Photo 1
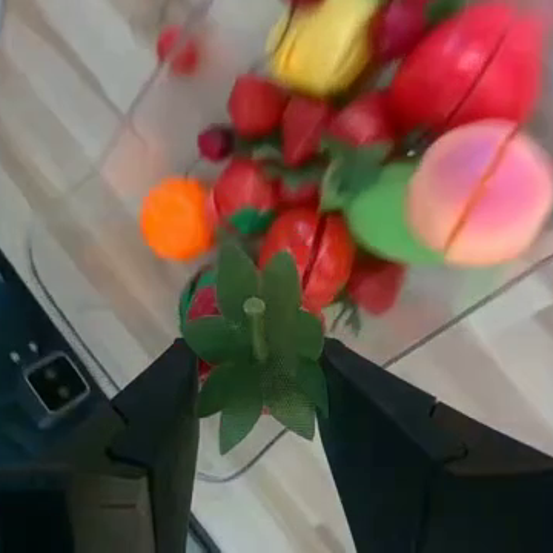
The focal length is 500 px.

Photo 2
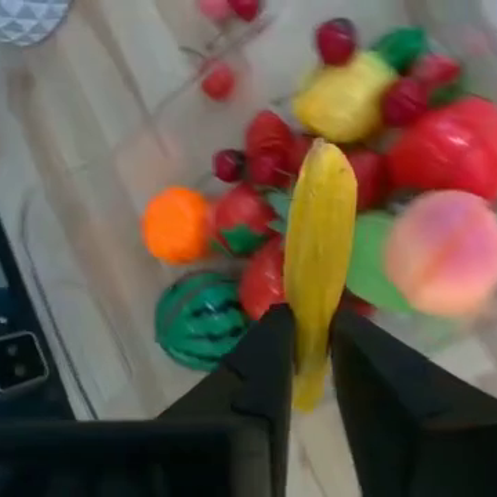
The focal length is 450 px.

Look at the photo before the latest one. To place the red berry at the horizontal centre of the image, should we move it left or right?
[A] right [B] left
A
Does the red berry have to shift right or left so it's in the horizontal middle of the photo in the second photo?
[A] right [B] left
B
